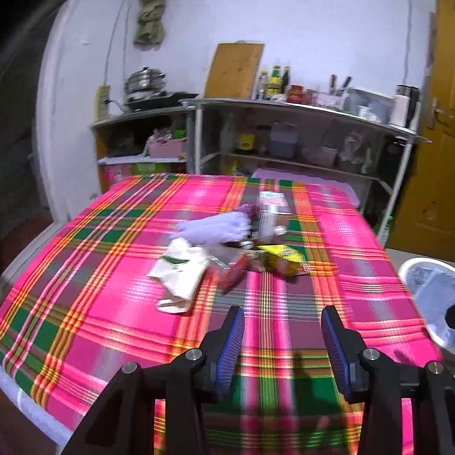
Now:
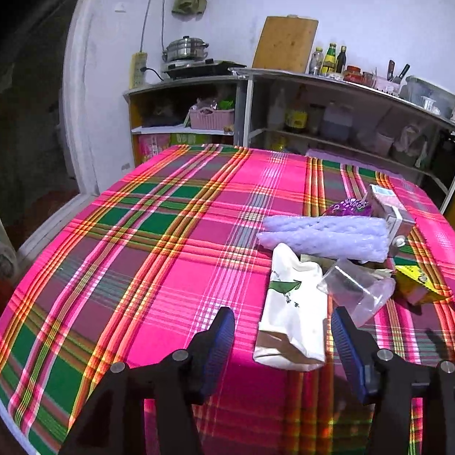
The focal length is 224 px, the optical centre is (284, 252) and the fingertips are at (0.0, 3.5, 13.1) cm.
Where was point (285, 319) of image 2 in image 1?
[165, 276]
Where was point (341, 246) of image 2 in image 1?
[215, 234]
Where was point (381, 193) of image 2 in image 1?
[268, 196]
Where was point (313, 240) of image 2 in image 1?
[200, 233]
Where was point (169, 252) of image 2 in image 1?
[119, 253]
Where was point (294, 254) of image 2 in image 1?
[189, 243]
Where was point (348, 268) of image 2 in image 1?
[223, 249]
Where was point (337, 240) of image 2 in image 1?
[213, 231]
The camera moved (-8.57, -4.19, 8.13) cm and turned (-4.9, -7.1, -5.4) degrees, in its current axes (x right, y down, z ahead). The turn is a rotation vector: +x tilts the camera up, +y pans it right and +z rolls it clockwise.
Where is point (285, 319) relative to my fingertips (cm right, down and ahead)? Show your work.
In image 1: (165, 276)
Lens distortion: too large to triangulate
Estimated depth ≈ 11.6 cm
Right of the camera = (x - centre x) · depth / focal length = (285 - 284) · 11.6 / 224 = 0.1 cm
Down from the camera = (y - centre y) · depth / focal length = (319 - 252) · 11.6 / 224 = 3.5 cm
Offset = (right, down, depth) - fingertips = (0.1, 3.5, 11.6) - (0.0, 3.5, 13.1) = (0.1, 0.0, -1.5) cm
Is that point where the fingertips would close? yes
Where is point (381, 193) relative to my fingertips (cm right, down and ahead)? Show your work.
In image 1: (268, 196)
Lens distortion: too large to triangulate
Estimated depth ≈ 23.4 cm
Right of the camera ≈ 11.1 cm
Down from the camera ≈ -6.8 cm
Offset = (right, down, depth) - fingertips = (11.1, -6.8, 23.4) - (0.0, 3.5, 13.1) = (11.1, -10.3, 10.3) cm
Is that point where the fingertips would close? no
